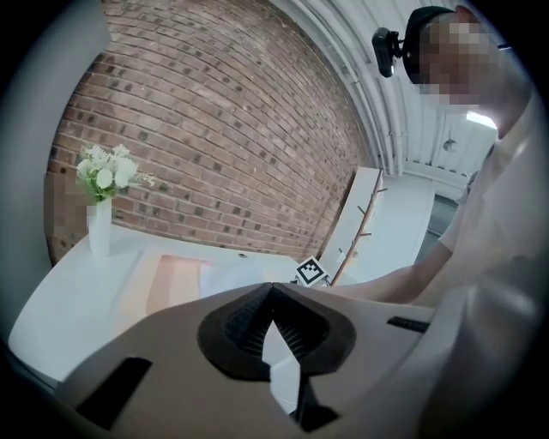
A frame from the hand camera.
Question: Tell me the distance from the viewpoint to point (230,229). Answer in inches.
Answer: It's about 28.5 inches away.

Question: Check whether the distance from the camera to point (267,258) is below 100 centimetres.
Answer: yes

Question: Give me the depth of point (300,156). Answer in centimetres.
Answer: I'd estimate 84.1 centimetres.

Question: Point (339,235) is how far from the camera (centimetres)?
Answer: Somewhere near 130.6 centimetres.

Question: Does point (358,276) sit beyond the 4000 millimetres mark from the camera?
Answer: no

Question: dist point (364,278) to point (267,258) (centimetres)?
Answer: Roughly 202.0 centimetres in a straight line.

